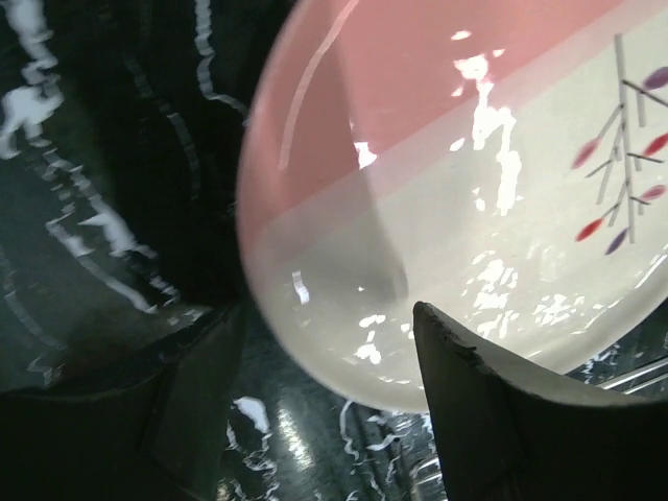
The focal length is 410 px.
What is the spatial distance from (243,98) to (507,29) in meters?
0.081

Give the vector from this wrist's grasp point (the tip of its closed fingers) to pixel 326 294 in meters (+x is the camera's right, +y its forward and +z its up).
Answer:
(-0.001, -0.003, 0.005)

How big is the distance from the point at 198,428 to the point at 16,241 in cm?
8.1

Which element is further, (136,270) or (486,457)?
(136,270)

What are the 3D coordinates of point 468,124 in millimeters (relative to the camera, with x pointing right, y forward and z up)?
(43, 131, 42)

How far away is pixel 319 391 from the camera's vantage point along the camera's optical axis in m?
0.185

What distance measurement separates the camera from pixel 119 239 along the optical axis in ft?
0.419

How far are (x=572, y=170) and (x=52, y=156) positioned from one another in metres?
0.174

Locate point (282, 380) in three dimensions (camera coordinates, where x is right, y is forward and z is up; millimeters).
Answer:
(-23, 176, -55)

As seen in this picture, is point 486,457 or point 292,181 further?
point 292,181

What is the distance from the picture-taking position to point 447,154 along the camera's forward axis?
0.134m

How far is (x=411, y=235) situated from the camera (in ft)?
0.477

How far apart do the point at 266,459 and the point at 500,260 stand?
0.145 metres

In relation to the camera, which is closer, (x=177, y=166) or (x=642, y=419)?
(x=642, y=419)

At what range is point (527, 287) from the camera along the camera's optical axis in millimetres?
174

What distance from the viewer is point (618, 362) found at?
0.784ft

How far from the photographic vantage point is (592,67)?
13.5 centimetres

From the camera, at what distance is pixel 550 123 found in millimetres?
141

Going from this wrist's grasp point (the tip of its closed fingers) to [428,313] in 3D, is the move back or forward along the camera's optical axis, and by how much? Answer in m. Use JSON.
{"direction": "back", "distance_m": 0.018}

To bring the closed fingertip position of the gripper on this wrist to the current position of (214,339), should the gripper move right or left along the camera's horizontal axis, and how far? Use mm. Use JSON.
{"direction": "left", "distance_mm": 30}

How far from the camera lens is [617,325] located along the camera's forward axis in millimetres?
202

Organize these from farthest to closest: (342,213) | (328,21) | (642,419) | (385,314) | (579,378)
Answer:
(579,378)
(385,314)
(342,213)
(328,21)
(642,419)

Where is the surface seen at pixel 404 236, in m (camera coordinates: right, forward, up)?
(0.024, 0.145, 0.006)

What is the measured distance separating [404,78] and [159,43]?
2.65 inches

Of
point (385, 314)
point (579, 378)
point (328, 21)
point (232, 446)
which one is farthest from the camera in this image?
point (579, 378)

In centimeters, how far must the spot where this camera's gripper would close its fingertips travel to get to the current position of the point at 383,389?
5.3

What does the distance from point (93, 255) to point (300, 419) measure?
0.116 m
